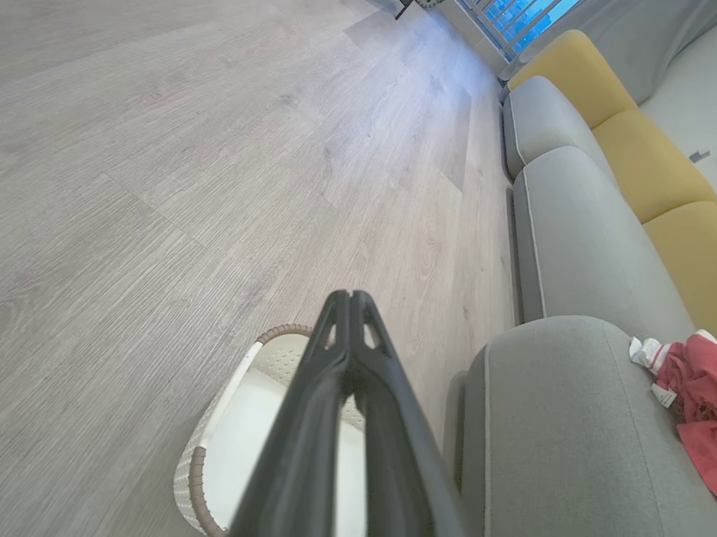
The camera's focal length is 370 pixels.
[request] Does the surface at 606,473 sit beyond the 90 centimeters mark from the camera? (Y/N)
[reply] N
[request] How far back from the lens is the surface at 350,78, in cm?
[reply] 123.3 centimeters
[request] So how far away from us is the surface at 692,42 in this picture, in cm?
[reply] 268.8 centimeters
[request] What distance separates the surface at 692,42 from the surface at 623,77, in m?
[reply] 0.617 meters
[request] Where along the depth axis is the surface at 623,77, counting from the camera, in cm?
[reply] 279.1 centimeters
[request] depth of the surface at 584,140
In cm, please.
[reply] 177.6 centimeters
